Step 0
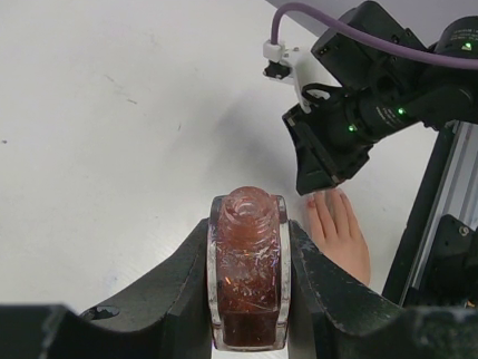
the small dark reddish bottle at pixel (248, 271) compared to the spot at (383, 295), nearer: The small dark reddish bottle at pixel (248, 271).
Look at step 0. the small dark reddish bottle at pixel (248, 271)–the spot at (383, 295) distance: 52.2 centimeters.
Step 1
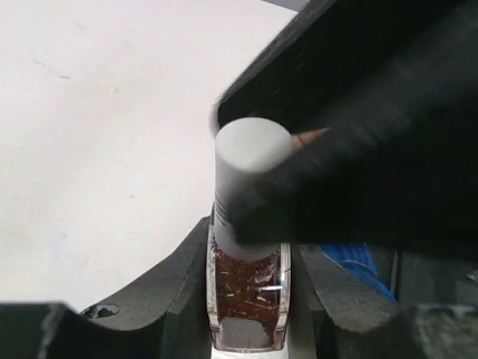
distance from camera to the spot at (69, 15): 62.6 centimeters.
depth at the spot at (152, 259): 43.5 centimeters.
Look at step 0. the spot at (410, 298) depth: 58.3 centimeters.
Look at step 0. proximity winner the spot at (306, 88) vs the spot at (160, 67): The spot at (306, 88).
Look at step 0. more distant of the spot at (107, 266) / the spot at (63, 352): The spot at (107, 266).
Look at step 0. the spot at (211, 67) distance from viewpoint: 62.0 centimeters.
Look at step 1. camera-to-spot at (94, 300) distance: 40.5 centimeters.
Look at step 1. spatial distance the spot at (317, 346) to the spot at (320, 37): 5.8 centimeters.
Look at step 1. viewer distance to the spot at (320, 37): 8.8 centimeters.
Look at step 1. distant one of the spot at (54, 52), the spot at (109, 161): The spot at (54, 52).
